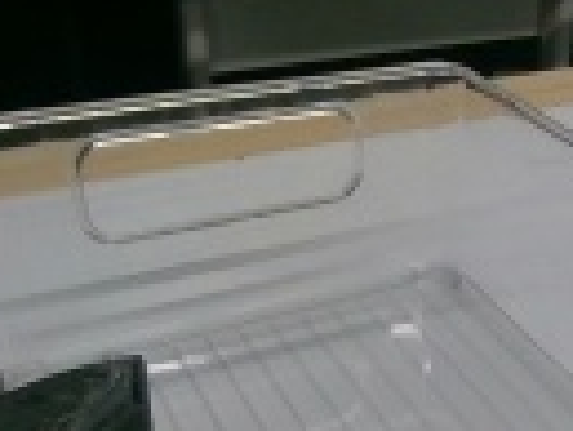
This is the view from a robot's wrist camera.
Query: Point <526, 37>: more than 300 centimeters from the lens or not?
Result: No
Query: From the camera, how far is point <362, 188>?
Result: 34.8 centimeters
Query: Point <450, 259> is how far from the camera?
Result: 35.3 centimeters
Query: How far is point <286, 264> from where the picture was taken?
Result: 36.1 centimeters
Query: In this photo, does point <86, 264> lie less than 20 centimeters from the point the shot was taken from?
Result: No
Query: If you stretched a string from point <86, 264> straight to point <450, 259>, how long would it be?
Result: 12.2 centimeters
